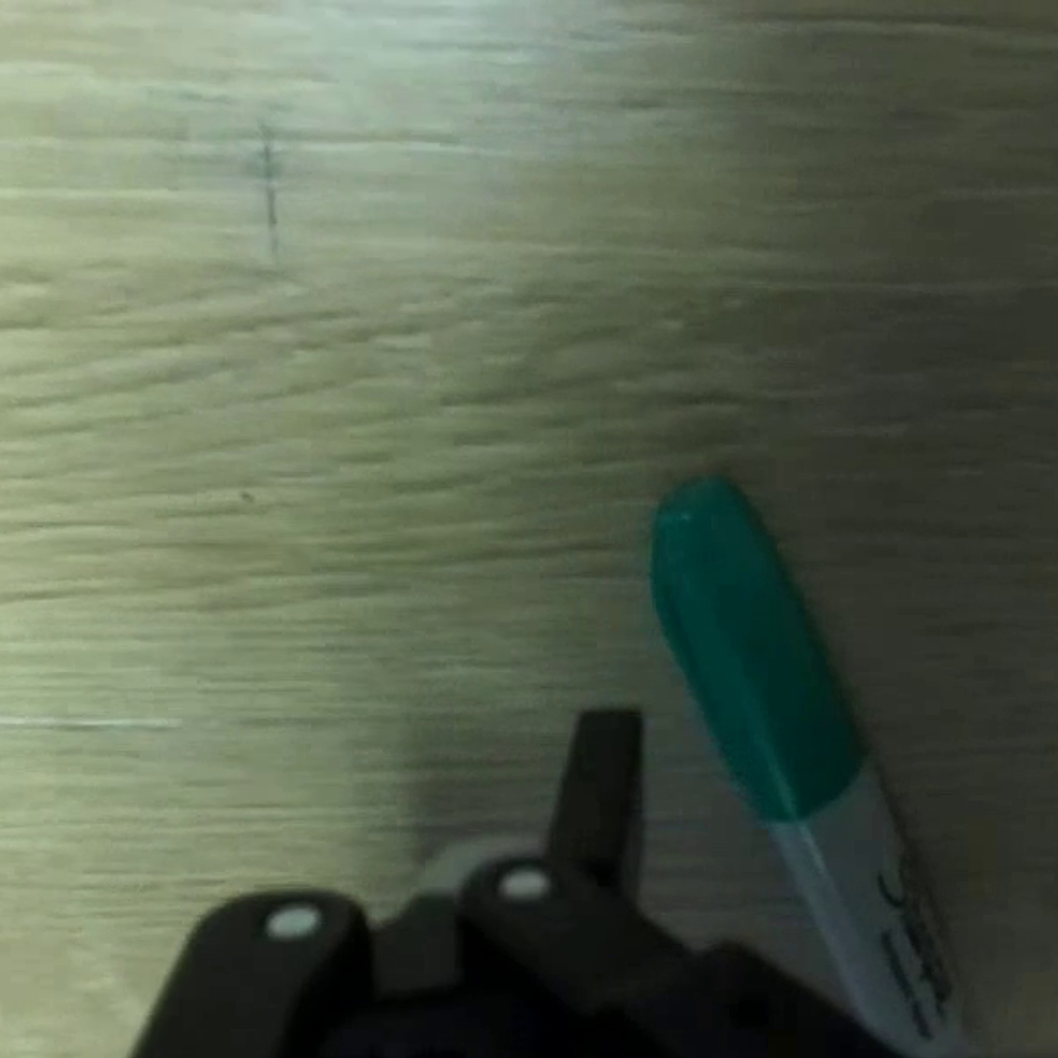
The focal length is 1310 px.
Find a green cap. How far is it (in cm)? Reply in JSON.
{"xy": [738, 628], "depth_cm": 19.3}
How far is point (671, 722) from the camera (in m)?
0.214
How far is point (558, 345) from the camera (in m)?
0.189
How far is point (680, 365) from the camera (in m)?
0.192
